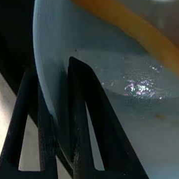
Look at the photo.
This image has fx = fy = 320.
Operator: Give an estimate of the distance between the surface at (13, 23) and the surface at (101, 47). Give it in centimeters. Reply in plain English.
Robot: The vector from the surface at (13, 23) to the surface at (101, 47) has a length of 4.2 cm.
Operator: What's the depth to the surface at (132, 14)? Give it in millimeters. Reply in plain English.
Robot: The surface at (132, 14) has a depth from the camera of 136 mm.
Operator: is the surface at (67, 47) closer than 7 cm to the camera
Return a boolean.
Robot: false
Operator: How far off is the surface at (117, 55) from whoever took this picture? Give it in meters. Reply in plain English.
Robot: Seen from the camera, the surface at (117, 55) lies at a depth of 0.150 m.
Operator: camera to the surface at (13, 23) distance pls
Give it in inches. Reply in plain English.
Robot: Seen from the camera, the surface at (13, 23) lies at a depth of 5.8 in.
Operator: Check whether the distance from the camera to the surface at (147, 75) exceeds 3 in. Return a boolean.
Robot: true
